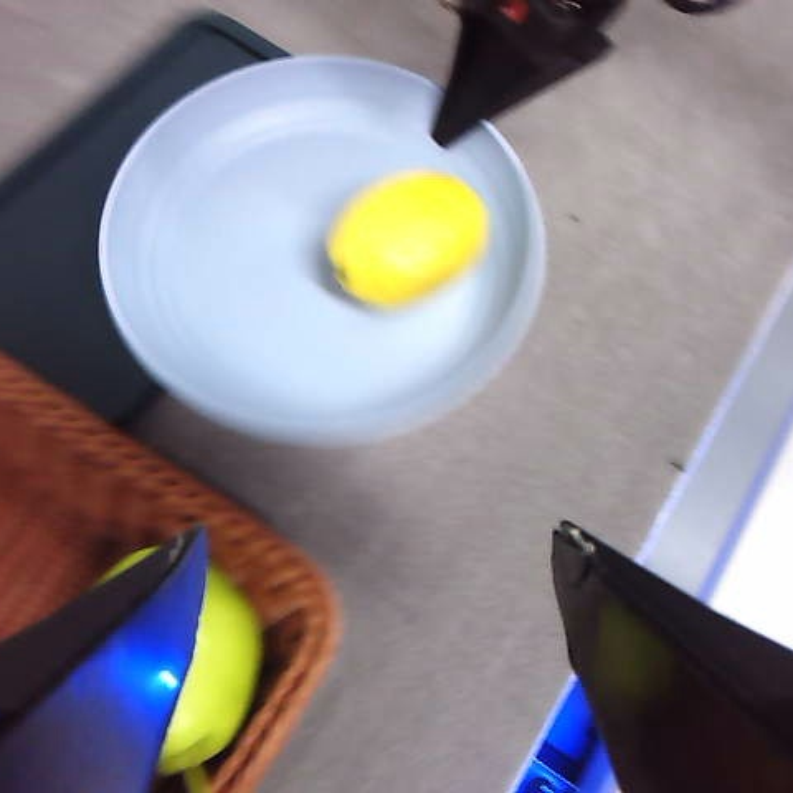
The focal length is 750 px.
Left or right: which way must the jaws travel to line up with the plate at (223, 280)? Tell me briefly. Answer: Left.
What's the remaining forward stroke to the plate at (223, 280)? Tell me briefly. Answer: Close to 0.264 meters.
